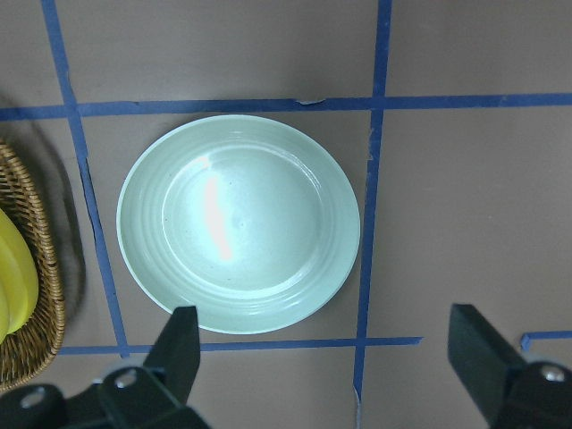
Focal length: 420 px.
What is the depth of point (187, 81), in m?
0.316
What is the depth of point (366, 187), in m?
0.354
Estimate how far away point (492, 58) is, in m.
0.316
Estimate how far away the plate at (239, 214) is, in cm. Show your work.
Physical size ≈ 19.5 cm
Opposite edges: (116, 224), (359, 224)
Size in the image = 359 − 116 = 243 px
Distance from the camera = focal length × physical size / size in the image = 420 × 19.5 / 243 = 33.7 cm
